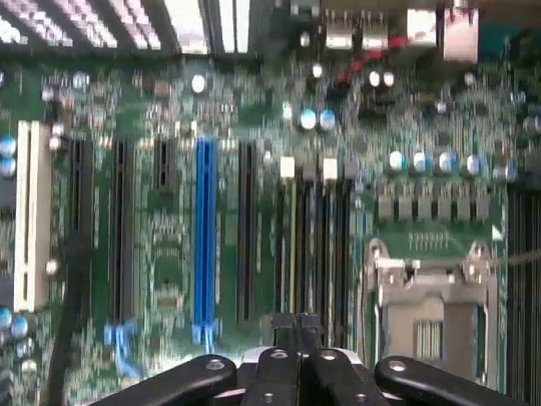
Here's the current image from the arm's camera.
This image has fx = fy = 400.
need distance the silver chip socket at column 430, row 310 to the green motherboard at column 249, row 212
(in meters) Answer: about 0.107 m
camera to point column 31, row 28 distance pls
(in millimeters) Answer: about 170 mm
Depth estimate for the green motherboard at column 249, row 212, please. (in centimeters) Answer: about 19.8 cm
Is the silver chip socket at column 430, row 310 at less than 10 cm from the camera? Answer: no
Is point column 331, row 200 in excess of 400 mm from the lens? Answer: no
